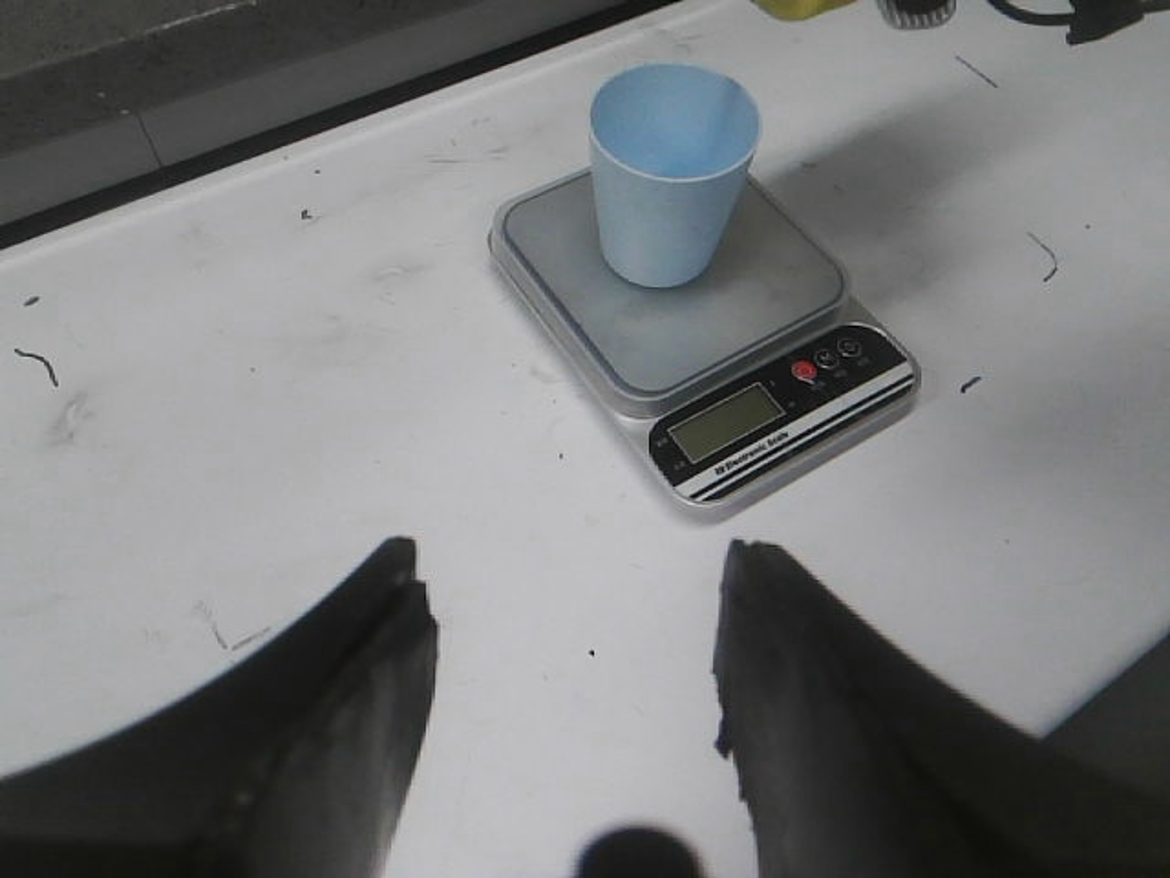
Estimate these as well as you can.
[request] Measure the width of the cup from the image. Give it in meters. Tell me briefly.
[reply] Best guess: 0.065 m.
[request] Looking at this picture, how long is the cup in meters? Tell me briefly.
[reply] It's about 0.099 m long.
